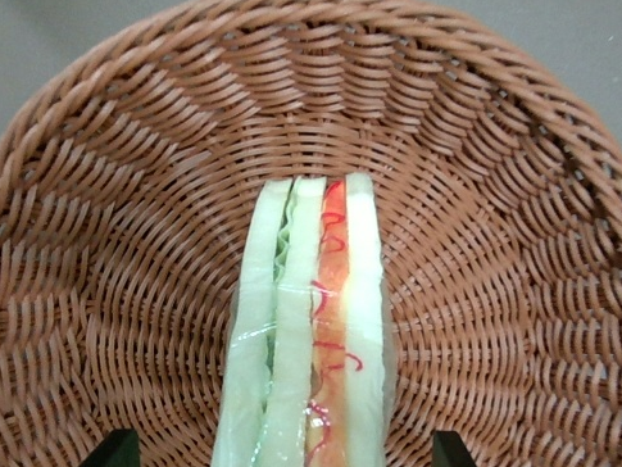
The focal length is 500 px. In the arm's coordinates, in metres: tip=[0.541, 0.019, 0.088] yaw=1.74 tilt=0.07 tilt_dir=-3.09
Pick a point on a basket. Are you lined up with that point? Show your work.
Basket: pixel (105, 258)
Where the gripper would land: (289, 437)
Error right in the image ~ -0.090 m
Error up in the image ~ 0.056 m
Image right, in the arm's axes = (cos(yaw), sin(yaw)) = (cos(1.74), sin(1.74)) = (-0.168, 0.986)
Image up, in the arm's axes = (-sin(yaw), cos(yaw)) = (-0.986, -0.168)
Move = error right * image right + error up * image up = -0.090 * (-0.168, 0.986) + 0.056 * (-0.986, -0.168) = (-0.040, -0.098) m
New position = tip + move = (0.541, 0.019) + (-0.040, -0.098) = (0.501, -0.079) m
Length of the move = sqrt((-0.040)**2 + (-0.098)**2) = 0.106 m
Lined up (within 0.02 m)? 0.106 >= 0.02, so no
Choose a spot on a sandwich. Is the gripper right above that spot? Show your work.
Sandwich: pixel (305, 389)
Where the gripper would land: (289, 437)
Error right in the image ~ 0.006 m
Error up in the image ~ 0.020 m
Image right, in the arm's axes = (cos(yaw), sin(yaw)) = (cos(1.74), sin(1.74)) = (-0.168, 0.986)
Image up, in the arm's axes = (-sin(yaw), cos(yaw)) = (-0.986, -0.168)
Move = error right * image right + error up * image up = 0.006 * (-0.168, 0.986) + 0.020 * (-0.986, -0.168) = (-0.021, 0.003) m
New position = tip + move = (0.541, 0.019) + (-0.021, 0.003) = (0.520, 0.022) m
Length of the move = sqrt((-0.021)**2 + 0.003**2) = 0.021 m
Lined up (within 0.02 m)? 0.021 >= 0.02, so no
